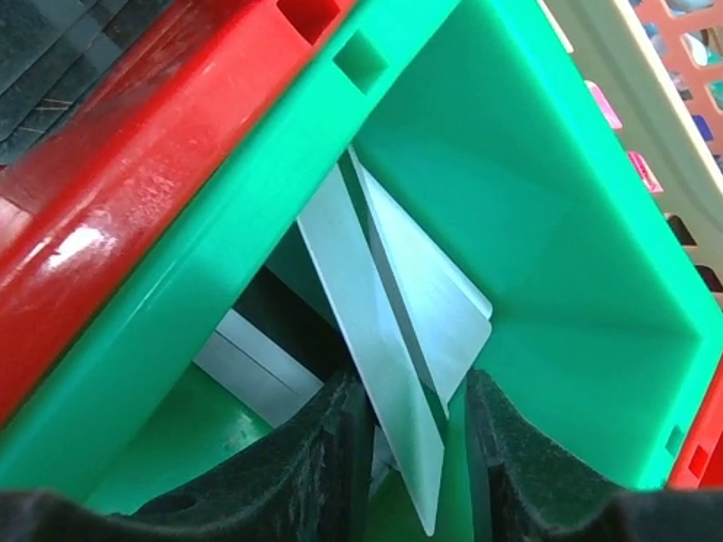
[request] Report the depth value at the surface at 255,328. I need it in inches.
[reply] 6.4 inches
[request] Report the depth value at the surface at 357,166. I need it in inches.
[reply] 6.4 inches
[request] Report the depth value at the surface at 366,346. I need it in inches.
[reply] 5.5 inches
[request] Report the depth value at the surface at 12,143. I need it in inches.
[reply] 5.3 inches
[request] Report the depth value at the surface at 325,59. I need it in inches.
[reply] 3.4 inches
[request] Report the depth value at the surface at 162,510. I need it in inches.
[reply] 2.8 inches
